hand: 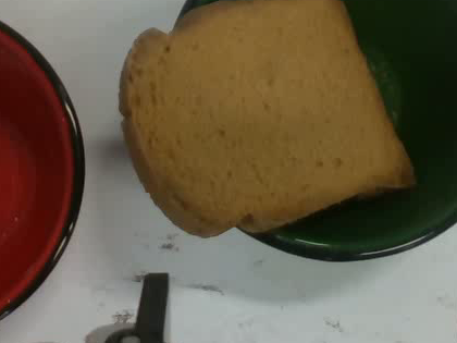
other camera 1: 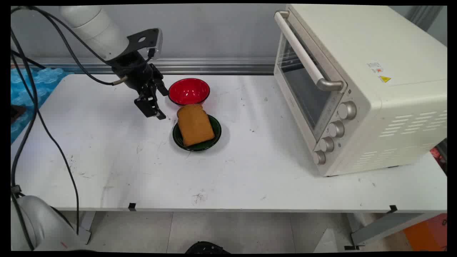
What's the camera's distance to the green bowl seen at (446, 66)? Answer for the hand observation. 317 millimeters
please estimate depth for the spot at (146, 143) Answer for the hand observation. 257 millimeters
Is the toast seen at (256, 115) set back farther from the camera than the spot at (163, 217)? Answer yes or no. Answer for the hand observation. no
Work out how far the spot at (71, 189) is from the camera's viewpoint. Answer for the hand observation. 293 millimeters
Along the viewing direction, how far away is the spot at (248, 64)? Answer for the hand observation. 274 millimeters
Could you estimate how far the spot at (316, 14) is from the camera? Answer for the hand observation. 293 millimeters
